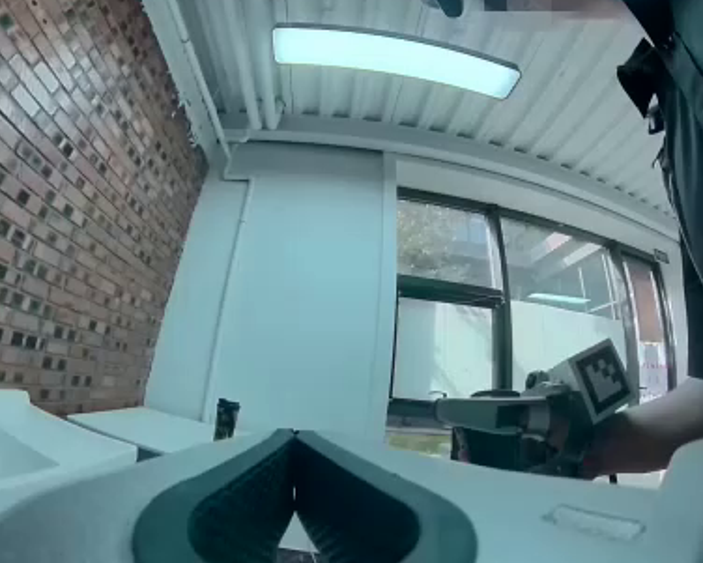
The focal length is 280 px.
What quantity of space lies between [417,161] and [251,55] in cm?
132.6

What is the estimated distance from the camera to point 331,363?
1485 mm

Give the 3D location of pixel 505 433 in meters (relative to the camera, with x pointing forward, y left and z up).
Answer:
(0.227, -0.142, -0.131)

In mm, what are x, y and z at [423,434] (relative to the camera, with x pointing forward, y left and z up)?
(1677, -488, -961)

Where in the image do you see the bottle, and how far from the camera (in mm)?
(225,419), 858 mm

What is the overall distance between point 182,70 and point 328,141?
1078 millimetres

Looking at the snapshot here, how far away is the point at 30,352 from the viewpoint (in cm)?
52.3

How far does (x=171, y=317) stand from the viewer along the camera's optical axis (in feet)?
4.678

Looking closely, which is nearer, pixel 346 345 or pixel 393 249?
pixel 346 345

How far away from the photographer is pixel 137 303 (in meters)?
1.147

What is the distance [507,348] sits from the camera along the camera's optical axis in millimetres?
1917

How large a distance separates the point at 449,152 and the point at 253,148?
1.444m

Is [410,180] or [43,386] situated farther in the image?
[410,180]

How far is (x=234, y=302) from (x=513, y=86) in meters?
1.868

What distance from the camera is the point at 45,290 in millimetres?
588

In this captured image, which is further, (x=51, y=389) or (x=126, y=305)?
(x=126, y=305)

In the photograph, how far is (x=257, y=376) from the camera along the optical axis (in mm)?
1396

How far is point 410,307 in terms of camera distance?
1.994 m
